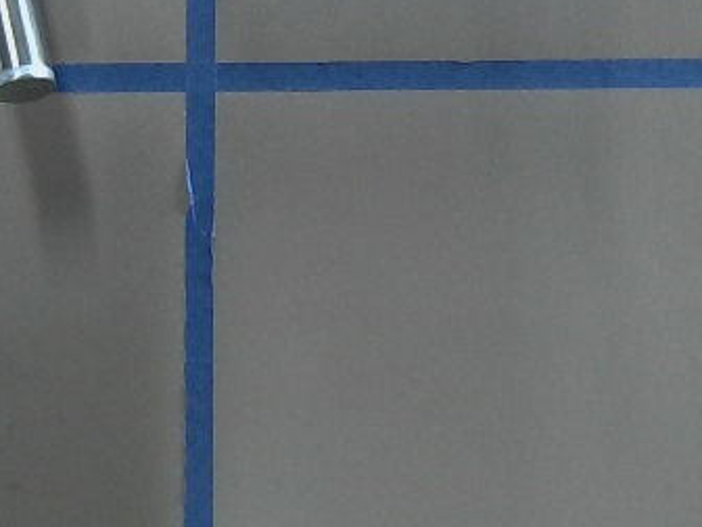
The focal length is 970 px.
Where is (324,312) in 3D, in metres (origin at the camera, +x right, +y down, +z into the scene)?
(-0.009, 0.016, 0.321)

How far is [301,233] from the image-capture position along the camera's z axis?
1.056ft

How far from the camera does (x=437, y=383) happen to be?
32.2 centimetres

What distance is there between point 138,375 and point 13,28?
0.12 metres

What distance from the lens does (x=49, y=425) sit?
1.037ft

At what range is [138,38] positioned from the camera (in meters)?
0.32

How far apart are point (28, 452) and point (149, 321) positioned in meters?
0.06

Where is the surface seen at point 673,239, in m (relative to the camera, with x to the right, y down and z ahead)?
(0.106, -0.008, 0.327)

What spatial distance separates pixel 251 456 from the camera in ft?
1.05

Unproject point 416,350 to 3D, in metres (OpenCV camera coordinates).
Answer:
(0.022, 0.029, 0.322)

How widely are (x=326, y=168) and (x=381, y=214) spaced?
0.078 feet

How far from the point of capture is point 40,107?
319 mm

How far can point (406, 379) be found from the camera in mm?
322

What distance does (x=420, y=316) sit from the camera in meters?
0.32

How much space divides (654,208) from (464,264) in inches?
2.58

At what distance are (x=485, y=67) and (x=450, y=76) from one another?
0.040 feet

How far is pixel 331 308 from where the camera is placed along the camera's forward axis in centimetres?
32.1

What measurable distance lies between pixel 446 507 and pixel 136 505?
0.335 ft
